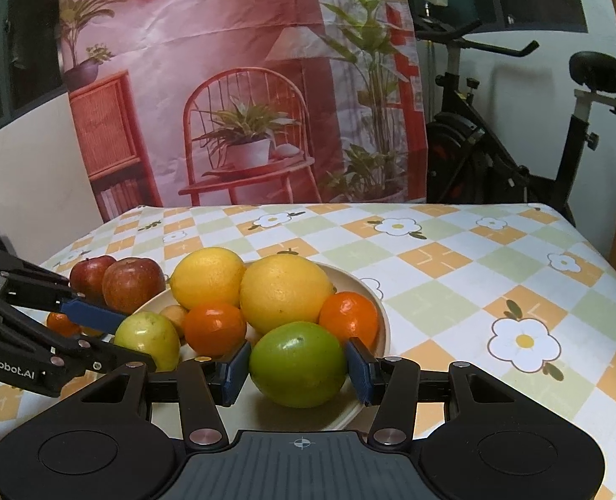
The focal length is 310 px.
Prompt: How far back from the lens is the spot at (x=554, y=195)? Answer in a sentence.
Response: Measured from the camera, the spot at (x=554, y=195) is 76.9 centimetres away.

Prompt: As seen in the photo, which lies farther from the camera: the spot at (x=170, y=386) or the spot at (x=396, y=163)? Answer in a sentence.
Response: Between the spot at (x=170, y=386) and the spot at (x=396, y=163), the more distant from the lens is the spot at (x=396, y=163).

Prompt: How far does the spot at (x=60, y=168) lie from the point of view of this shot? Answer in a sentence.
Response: The distance from the camera to the spot at (x=60, y=168) is 95.5 centimetres.

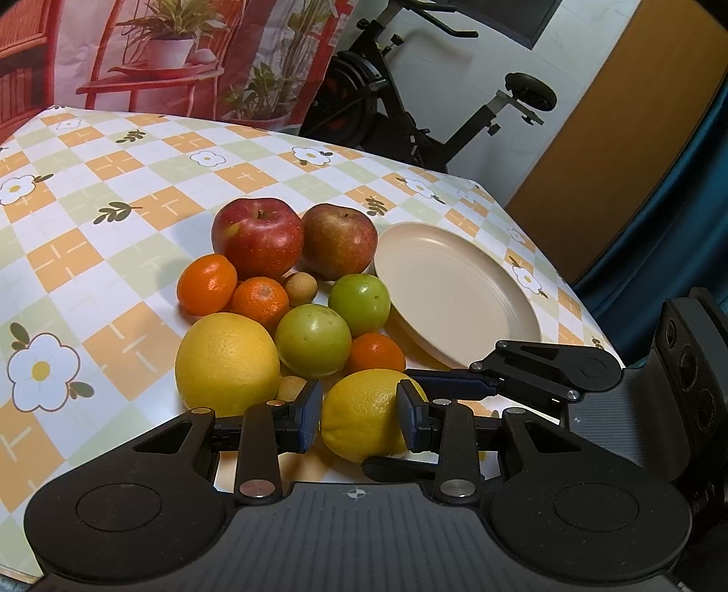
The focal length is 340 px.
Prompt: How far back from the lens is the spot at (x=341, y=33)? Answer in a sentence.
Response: Measured from the camera, the spot at (x=341, y=33) is 101.3 centimetres away.

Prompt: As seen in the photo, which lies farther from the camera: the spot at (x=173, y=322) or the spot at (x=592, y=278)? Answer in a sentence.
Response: Between the spot at (x=173, y=322) and the spot at (x=592, y=278), the more distant from the lens is the spot at (x=592, y=278).

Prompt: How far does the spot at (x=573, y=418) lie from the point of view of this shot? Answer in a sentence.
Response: The distance from the camera to the spot at (x=573, y=418) is 14.6 centimetres.

